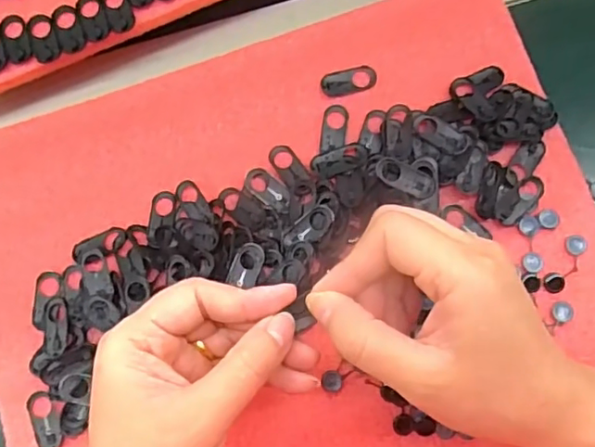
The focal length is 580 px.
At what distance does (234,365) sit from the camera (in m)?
0.231

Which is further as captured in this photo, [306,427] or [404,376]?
[306,427]

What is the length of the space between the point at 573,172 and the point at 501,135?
4.5 cm

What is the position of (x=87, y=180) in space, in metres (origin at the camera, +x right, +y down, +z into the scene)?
(-0.120, -0.025, 0.332)

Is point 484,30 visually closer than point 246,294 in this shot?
No

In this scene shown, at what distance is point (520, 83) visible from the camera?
33.1cm

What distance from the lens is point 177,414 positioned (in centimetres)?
22.1

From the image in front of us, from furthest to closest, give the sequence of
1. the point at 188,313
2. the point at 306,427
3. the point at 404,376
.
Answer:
the point at 306,427 → the point at 188,313 → the point at 404,376

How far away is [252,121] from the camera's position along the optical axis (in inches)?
13.15

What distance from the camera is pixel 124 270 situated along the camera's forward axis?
31.6 cm

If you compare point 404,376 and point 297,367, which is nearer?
point 404,376

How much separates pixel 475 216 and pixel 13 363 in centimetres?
26.1

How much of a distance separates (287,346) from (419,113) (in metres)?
0.154

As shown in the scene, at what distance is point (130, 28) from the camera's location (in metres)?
0.313

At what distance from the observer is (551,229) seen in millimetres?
318

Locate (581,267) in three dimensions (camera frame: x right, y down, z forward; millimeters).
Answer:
(153, 24, 313)

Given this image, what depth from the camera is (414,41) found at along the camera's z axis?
33.9 centimetres

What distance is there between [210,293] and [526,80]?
0.719 feet

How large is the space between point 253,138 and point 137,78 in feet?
0.259

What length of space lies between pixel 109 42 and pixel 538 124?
23.9 centimetres

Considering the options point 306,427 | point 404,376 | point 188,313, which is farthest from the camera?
point 306,427

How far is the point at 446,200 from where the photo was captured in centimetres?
32.2

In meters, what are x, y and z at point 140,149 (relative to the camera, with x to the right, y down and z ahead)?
(-0.090, -0.042, 0.333)
